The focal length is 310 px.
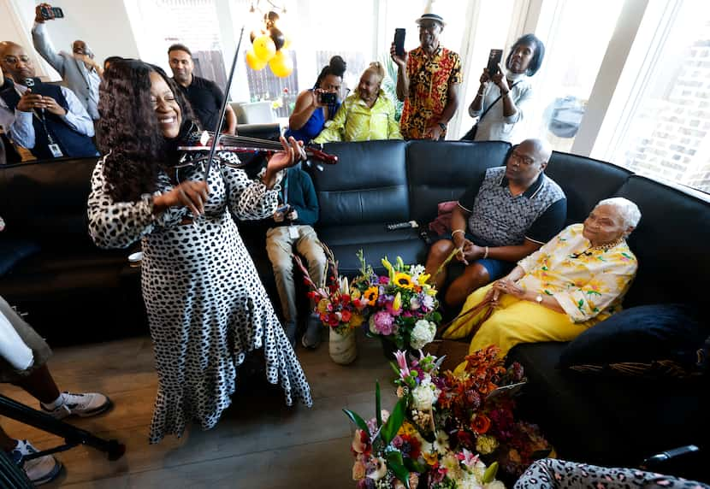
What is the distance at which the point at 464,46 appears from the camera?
11.2 feet

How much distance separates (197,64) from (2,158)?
3.18m

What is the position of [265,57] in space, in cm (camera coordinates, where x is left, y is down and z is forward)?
(81, -169, 283)

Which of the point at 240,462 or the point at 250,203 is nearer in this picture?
the point at 250,203

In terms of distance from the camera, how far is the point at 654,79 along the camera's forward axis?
180 centimetres

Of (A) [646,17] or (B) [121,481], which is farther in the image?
(A) [646,17]

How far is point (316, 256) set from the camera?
177 centimetres

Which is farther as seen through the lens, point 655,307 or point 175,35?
point 175,35

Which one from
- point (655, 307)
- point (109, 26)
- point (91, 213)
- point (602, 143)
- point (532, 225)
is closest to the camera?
point (91, 213)

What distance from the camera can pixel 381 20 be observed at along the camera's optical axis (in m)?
4.51

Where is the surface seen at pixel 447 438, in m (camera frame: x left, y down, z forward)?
(-0.26, 0.54, 0.86)

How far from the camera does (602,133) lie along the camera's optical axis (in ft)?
6.60

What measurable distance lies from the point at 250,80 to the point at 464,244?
4.66 meters

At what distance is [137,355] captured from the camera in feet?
5.67

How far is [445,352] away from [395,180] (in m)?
1.20

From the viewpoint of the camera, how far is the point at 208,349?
1102mm

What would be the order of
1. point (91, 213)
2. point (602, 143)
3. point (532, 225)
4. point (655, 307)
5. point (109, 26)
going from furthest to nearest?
1. point (109, 26)
2. point (602, 143)
3. point (532, 225)
4. point (655, 307)
5. point (91, 213)

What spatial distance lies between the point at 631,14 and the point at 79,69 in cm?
439

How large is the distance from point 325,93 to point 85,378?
6.92 feet

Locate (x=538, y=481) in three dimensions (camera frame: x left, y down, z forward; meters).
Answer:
(-0.41, 0.53, 0.70)

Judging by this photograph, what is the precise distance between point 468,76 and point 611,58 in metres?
1.72

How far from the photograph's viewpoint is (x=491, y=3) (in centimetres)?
305

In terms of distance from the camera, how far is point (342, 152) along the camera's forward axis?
2131mm
